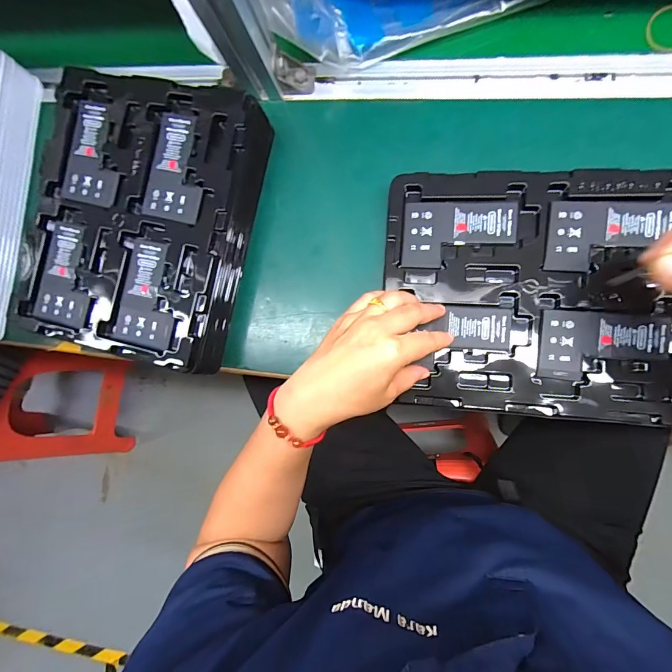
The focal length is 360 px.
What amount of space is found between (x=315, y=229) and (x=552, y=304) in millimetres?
247

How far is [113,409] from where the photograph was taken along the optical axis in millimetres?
1164

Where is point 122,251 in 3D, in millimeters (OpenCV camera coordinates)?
(-214, -84, 388)

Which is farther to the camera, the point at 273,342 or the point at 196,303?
the point at 273,342

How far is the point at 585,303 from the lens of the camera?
314 mm

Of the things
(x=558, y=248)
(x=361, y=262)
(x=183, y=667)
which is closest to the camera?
(x=183, y=667)

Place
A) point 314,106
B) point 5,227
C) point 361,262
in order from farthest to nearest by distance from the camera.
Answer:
point 5,227 → point 314,106 → point 361,262

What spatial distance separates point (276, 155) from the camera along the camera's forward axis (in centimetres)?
42.1

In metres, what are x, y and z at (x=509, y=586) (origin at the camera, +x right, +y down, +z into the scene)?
(0.130, 0.187, 0.248)

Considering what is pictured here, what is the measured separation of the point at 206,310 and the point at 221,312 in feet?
0.077

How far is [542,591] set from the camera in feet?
0.797

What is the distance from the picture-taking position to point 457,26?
0.375 meters

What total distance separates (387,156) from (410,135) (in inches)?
1.26

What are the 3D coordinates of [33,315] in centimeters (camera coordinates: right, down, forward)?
(-31.5, -1.9, 39.9)

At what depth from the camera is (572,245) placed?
32.1 centimetres

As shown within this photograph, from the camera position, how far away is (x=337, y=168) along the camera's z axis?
0.407 m

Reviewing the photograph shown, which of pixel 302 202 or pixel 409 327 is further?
pixel 302 202

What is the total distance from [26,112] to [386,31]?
427 millimetres

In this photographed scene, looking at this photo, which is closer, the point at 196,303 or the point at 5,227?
the point at 196,303

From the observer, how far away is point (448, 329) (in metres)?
0.336

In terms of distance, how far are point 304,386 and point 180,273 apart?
0.608ft

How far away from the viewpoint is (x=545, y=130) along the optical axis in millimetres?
366

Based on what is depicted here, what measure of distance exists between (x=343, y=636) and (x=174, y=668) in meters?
0.094
